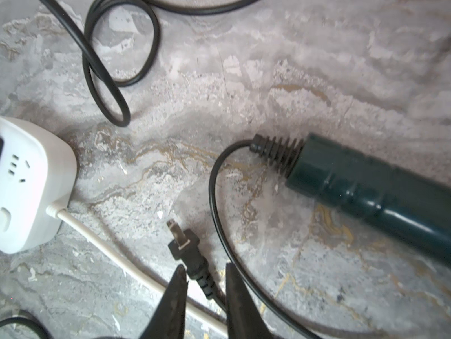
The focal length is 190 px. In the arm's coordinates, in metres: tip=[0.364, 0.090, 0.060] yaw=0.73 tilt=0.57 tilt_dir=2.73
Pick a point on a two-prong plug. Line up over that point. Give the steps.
Two-prong plug: pixel (189, 257)
Where the gripper would land: (224, 244)
Offset right in the image ~ -0.022 m
Offset up in the image ~ -0.005 m
Image right, in the arm's axes = (cos(yaw), sin(yaw)) = (cos(0.73), sin(0.73)) = (0.745, 0.667)
Image up, in the arm's axes = (-sin(yaw), cos(yaw)) = (-0.667, 0.745)
Move = offset right * image right + offset up * image up = -0.022 * (0.745, 0.667) + (-0.005) * (-0.667, 0.745) = (-0.013, -0.018) m
Goal = tip + move = (0.364, 0.090) + (-0.013, -0.018) = (0.351, 0.072) m
Length of the move = sqrt((-0.013)**2 + (-0.018)**2) = 0.022 m
Lined up before the move (within 0.02 m)? 0.022 >= 0.02, so no
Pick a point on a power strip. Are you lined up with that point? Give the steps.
Power strip: pixel (5, 198)
Where the gripper would land: (224, 244)
Offset right in the image ~ -0.184 m
Offset up in the image ~ 0.028 m
Image right, in the arm's axes = (cos(yaw), sin(yaw)) = (cos(0.73), sin(0.73)) = (0.745, 0.667)
Image up, in the arm's axes = (-sin(yaw), cos(yaw)) = (-0.667, 0.745)
Move = offset right * image right + offset up * image up = -0.184 * (0.745, 0.667) + 0.028 * (-0.667, 0.745) = (-0.156, -0.102) m
Goal = tip + move = (0.364, 0.090) + (-0.156, -0.102) = (0.208, -0.012) m
Length of the move = sqrt((-0.156)**2 + (-0.102)**2) = 0.186 m
Lined up (within 0.02 m)? 0.186 >= 0.02, so no
